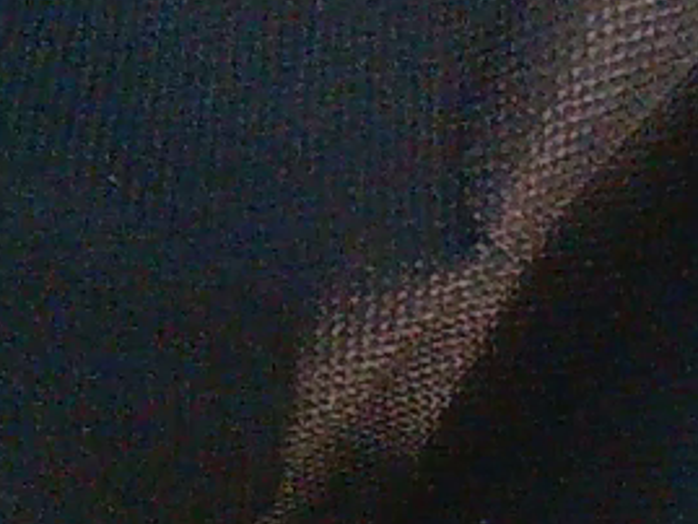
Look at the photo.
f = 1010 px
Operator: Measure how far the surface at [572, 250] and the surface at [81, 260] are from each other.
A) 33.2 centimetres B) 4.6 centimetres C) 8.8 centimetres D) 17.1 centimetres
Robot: B)
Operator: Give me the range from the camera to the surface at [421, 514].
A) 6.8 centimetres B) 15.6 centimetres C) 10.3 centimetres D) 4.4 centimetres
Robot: C)
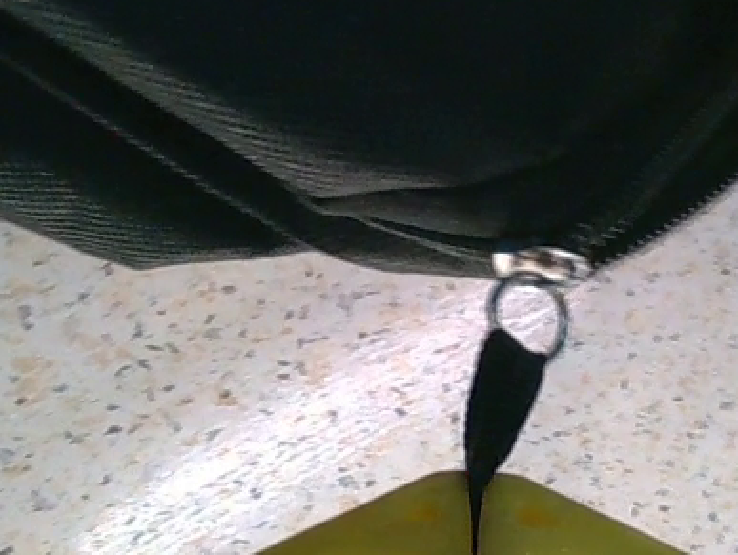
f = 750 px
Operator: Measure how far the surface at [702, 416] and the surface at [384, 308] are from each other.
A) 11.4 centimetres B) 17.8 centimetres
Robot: A)
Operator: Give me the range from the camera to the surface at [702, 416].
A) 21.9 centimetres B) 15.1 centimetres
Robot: A)
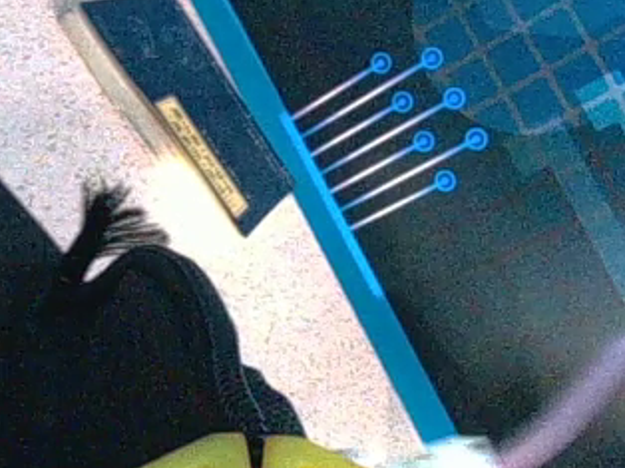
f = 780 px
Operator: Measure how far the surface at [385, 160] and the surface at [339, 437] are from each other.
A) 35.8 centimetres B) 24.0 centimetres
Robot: B)
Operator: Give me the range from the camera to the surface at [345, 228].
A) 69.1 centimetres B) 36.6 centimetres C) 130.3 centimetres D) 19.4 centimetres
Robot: A)
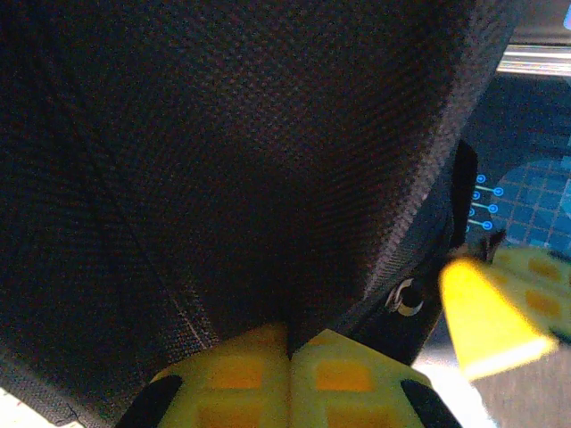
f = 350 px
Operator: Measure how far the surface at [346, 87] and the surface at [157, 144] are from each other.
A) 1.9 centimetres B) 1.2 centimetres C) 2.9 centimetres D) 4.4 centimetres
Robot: D)
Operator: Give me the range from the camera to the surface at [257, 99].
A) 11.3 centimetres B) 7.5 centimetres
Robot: B)
